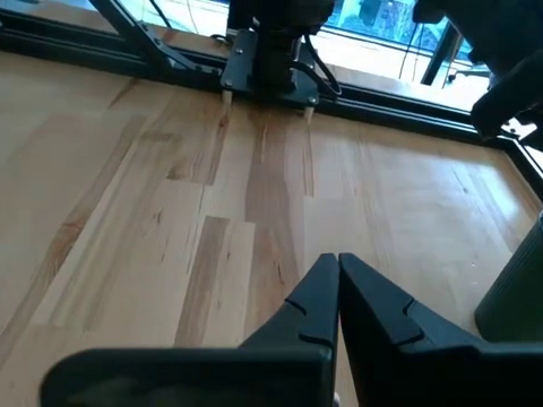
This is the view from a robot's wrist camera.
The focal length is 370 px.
Looking at this photo, would you say pixel <33, 89> is nearer to the camera than pixel <261, 257>? Write 1 for yes and 0 for no.
0
Looking at this photo, would you say pixel <139, 205> is nearer to the camera than pixel <304, 314>? Write 1 for yes and 0 for no.
0
Looking at this photo, would you say pixel <52, 45> is nearer to the camera than pixel <412, 53>? Write 1 for yes and 0 for no.
1
